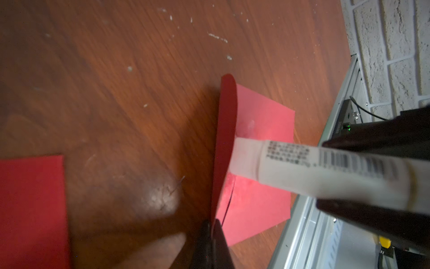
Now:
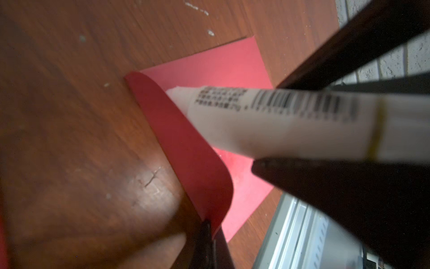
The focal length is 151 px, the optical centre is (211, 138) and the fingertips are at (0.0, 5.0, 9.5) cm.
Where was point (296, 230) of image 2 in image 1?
[306, 244]
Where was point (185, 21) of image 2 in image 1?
[208, 49]
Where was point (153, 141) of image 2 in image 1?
[179, 153]
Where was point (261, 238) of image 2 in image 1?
[272, 249]
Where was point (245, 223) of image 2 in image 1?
[257, 234]
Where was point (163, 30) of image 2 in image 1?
[190, 58]
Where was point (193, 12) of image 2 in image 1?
[215, 41]
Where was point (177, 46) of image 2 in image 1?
[201, 71]
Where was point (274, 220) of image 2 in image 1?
[284, 233]
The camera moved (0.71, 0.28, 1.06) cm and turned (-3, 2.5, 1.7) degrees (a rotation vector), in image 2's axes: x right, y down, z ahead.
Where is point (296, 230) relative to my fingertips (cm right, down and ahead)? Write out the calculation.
Same point in image 1: (306, 244)
Lens distortion: small
With the camera's turn undone = (306, 244) rotated by (3, -2.5, -1.7) degrees = (297, 228)
Disparity in y = 228 - 230 = -2 px, too small to triangulate
Depth by eye: about 17.9 cm
Right of the camera: about 10.1 cm
Down from the camera: about 10.2 cm
Offset = (right, down, depth) - fingertips = (10.1, 10.2, 17.9) - (0.0, 5.0, 9.5) = (10.1, 5.2, 8.4) cm
Between the fingers? no
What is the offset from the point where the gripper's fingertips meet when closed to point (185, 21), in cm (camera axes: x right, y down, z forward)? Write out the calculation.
Same point in image 1: (208, 49)
Lens distortion: small
With the camera's turn undone = (208, 49) rotated by (3, -2.5, -1.7) degrees = (198, 38)
Disparity in y = 38 - 21 = 17 px
Pixels from centre = 38 - 138 = -100 px
Depth = (focal length * move down - pixels from centre * move ahead) / disparity = (151 * 0.28 - (-100) * 1.06) / 17 = (42.28 - (-106)) / 17 = 148.28 / 17 = 8.7 cm
Right of the camera: about -1.5 cm
Down from the camera: about -6.3 cm
Offset = (right, down, depth) - fingertips = (-1.5, -6.3, 8.7) - (0.0, 5.0, 9.5) = (-1.5, -11.3, -0.8) cm
Between the fingers? no
